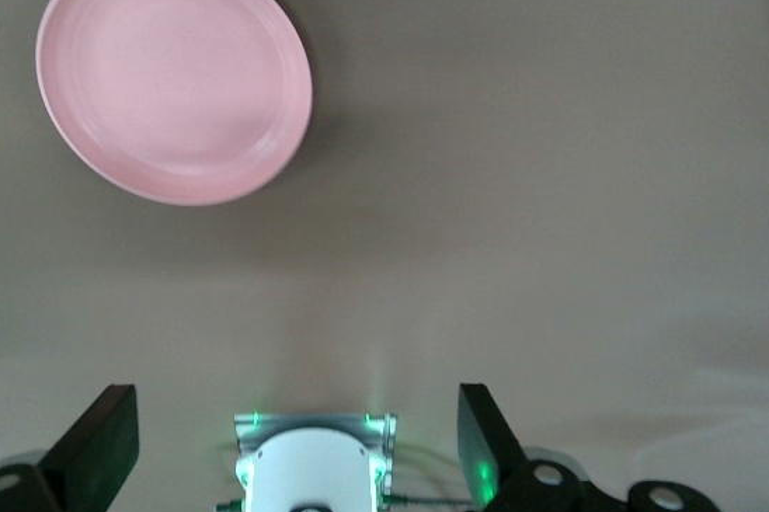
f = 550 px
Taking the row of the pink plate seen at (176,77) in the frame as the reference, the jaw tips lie below it.
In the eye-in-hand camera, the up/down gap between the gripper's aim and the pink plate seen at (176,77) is 126 millimetres up.
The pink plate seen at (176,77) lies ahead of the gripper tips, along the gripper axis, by 265 millimetres.
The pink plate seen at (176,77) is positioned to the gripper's left.
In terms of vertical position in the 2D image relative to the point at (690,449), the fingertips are further up.
